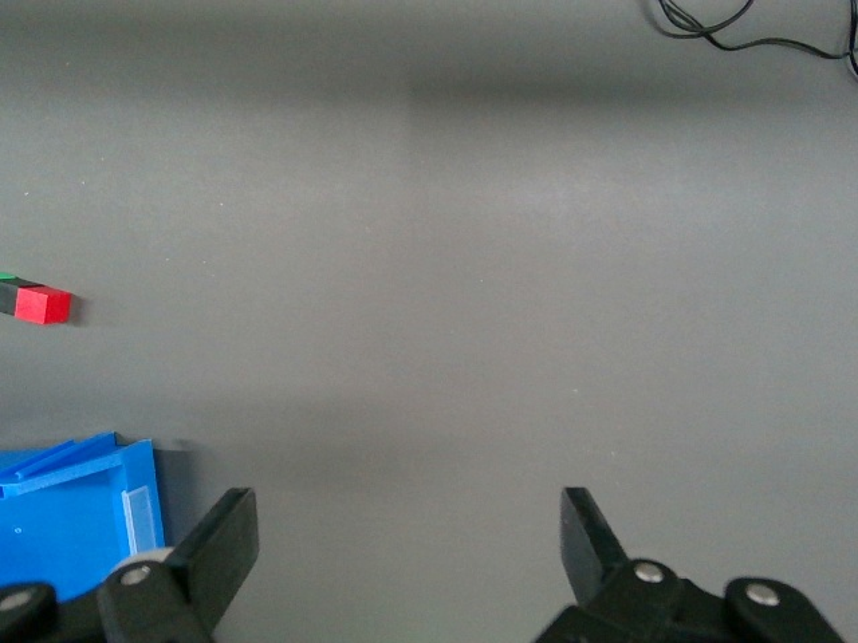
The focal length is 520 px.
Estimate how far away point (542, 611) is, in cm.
63.1
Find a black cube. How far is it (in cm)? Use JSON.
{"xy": [8, 300], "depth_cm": 59.1}
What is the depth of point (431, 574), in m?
0.634
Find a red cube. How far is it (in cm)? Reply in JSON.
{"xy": [43, 306], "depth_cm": 58.3}
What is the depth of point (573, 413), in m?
0.597
